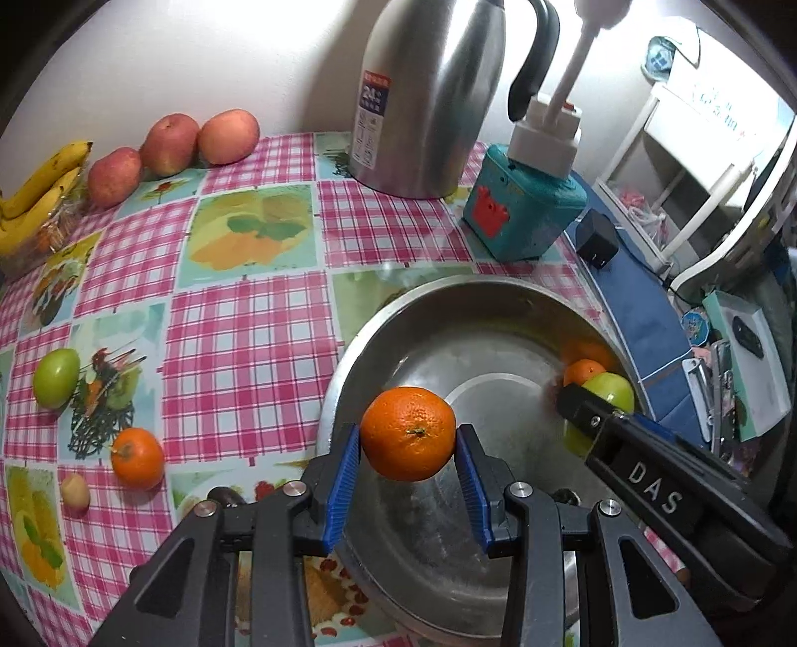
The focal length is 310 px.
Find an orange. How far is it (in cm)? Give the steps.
Location: (408, 427)
Opposite edges: (360, 433), (455, 433)
Apparent span = 455 - 360 = 95 px
True span ≈ 3.7 cm
Depth = focal length · true span / apparent span = 310 · 3.7 / 95 = 12.1 cm
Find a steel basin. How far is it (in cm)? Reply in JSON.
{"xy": [491, 344], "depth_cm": 21.2}
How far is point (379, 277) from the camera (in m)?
0.221
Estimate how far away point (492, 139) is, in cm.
38.5
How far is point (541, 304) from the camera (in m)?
0.207
